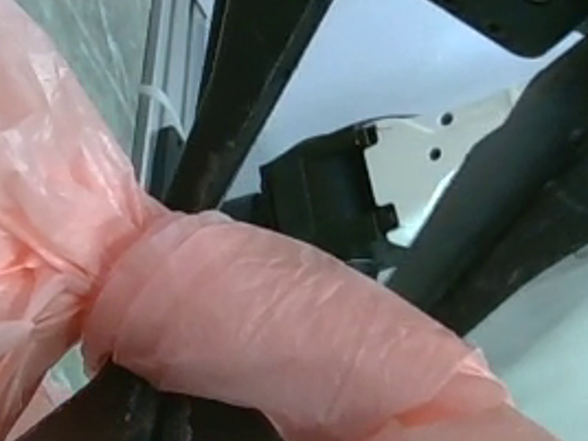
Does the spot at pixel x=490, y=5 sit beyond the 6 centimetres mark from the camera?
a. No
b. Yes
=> b
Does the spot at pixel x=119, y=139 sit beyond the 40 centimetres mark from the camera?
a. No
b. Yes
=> b
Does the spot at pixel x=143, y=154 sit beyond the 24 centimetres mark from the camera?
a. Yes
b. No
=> a
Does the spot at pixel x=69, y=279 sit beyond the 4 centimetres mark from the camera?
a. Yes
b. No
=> a
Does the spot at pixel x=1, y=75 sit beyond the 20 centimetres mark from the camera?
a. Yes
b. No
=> b
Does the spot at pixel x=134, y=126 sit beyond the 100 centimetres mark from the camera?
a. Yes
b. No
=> b
